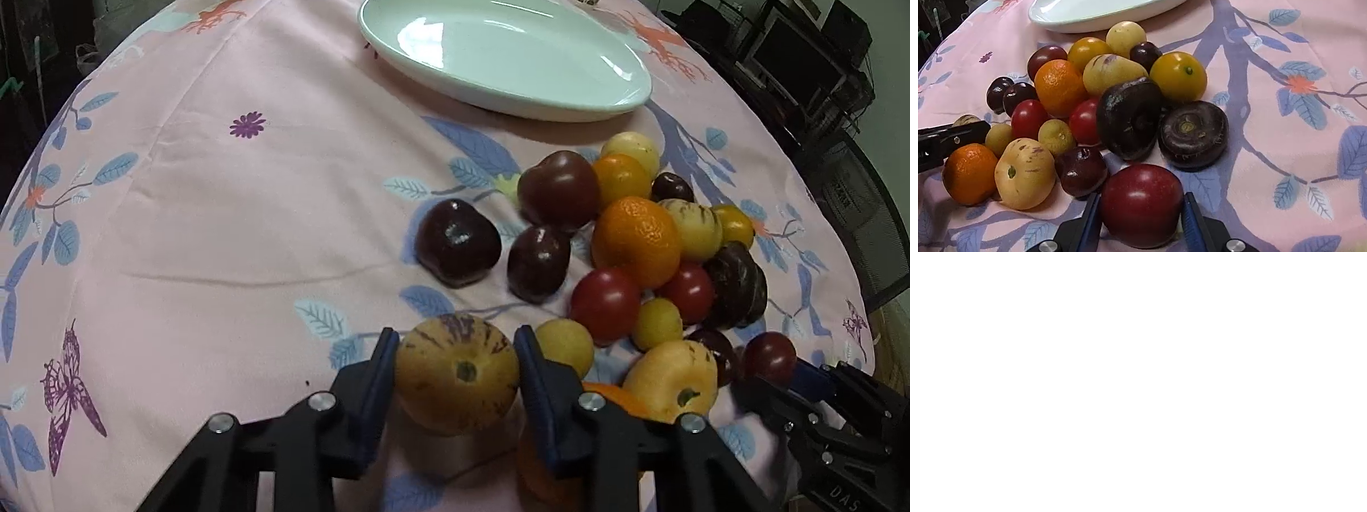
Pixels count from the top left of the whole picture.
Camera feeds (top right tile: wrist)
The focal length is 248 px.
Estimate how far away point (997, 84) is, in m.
0.205
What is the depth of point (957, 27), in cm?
122.2
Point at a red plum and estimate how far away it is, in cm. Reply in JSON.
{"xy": [1142, 204], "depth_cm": 10.0}
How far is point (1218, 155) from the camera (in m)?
0.135
